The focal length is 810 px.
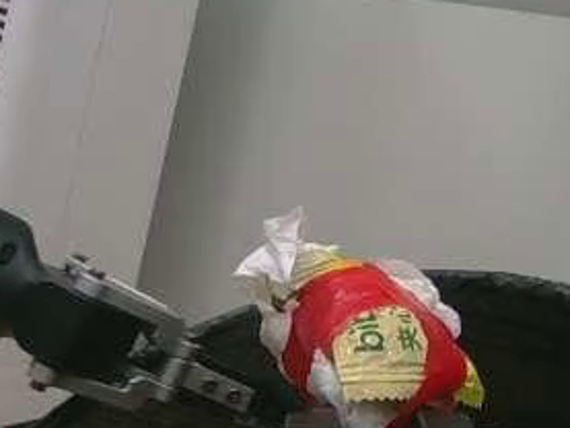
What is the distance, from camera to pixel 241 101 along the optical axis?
1.263m

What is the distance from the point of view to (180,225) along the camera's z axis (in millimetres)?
1310

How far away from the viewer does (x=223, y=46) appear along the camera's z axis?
1.283m

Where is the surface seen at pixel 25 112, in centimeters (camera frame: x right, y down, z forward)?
(-26.5, -10.4, 85.0)

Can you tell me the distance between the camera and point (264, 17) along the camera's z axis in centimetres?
125.1

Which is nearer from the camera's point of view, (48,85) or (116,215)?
(48,85)

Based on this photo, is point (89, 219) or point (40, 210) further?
point (89, 219)

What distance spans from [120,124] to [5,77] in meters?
0.171

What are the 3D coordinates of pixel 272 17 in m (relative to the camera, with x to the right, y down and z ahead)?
(-0.017, -0.299, 1.243)

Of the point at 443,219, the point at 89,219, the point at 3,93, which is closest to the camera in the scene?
the point at 3,93

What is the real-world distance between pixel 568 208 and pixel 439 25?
31.2 centimetres

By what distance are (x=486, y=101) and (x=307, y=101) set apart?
27.2cm

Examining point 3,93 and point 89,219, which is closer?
point 3,93

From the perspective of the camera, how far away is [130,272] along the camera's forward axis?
1.058m

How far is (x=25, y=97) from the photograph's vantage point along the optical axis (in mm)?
846

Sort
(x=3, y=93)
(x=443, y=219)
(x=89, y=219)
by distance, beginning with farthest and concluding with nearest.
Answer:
(x=443, y=219) > (x=89, y=219) > (x=3, y=93)

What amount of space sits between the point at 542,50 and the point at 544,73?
0.099 feet

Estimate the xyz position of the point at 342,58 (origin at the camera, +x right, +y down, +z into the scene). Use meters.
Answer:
(0.086, -0.226, 1.184)

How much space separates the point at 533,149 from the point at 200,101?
1.752 feet

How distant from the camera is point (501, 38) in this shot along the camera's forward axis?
1072 mm

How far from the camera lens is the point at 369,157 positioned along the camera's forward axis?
115.6 cm

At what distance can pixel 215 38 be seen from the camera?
129.0cm

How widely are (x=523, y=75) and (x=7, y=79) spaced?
63.7 cm
